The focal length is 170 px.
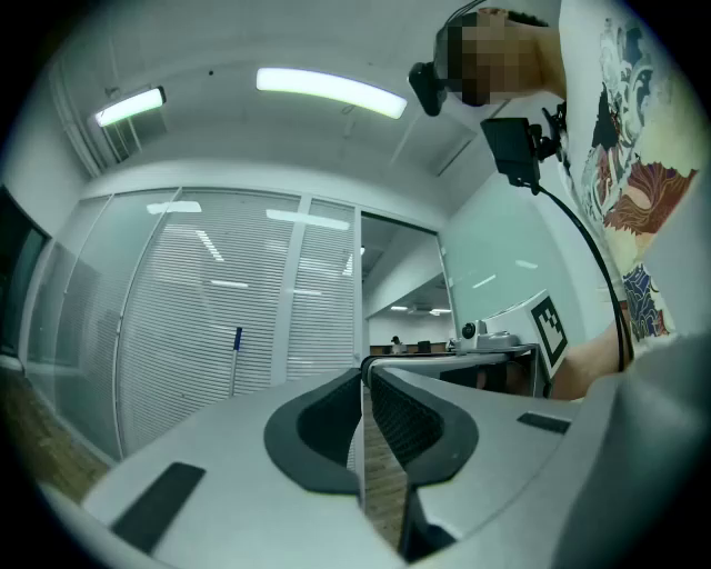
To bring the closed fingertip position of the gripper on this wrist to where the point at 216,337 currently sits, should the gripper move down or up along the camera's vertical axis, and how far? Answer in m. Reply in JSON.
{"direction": "down", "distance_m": 0.268}

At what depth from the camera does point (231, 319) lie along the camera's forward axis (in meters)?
0.88

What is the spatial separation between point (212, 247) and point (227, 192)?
598 millimetres

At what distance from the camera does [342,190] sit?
59.91 inches

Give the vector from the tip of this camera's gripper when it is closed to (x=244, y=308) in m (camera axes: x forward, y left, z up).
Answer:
(0.817, 0.732, -0.098)

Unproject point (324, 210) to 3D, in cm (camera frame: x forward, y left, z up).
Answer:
(139.6, 31.3, 65.3)

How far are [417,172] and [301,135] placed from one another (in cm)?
169.3

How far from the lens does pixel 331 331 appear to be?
1051 millimetres

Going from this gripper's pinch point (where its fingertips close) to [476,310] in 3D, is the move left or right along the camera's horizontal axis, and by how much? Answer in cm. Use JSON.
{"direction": "right", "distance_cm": 96.8}

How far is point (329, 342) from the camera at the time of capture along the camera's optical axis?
102.0 cm

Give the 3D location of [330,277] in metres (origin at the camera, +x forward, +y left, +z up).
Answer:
(1.186, 0.213, 0.050)

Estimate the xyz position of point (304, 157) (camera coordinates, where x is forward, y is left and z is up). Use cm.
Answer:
(157.0, 62.2, 143.0)

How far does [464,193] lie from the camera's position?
2.02 metres

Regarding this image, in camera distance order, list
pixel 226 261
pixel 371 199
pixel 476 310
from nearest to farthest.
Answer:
1. pixel 226 261
2. pixel 476 310
3. pixel 371 199

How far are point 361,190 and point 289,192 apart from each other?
719mm

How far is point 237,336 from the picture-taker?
2.591 ft

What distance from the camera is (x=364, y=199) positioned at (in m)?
1.56

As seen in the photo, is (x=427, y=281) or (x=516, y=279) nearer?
(x=516, y=279)

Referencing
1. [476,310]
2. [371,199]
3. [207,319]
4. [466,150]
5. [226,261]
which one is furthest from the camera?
[466,150]

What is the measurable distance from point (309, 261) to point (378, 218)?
0.83 m

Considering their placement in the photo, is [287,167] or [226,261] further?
[287,167]

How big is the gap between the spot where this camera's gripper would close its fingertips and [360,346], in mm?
1021

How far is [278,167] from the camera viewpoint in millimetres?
1409

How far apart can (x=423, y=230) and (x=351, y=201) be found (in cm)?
83.3

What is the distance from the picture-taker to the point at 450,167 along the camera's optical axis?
2153 mm

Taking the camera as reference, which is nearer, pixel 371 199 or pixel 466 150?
pixel 371 199

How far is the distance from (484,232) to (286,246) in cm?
161.3
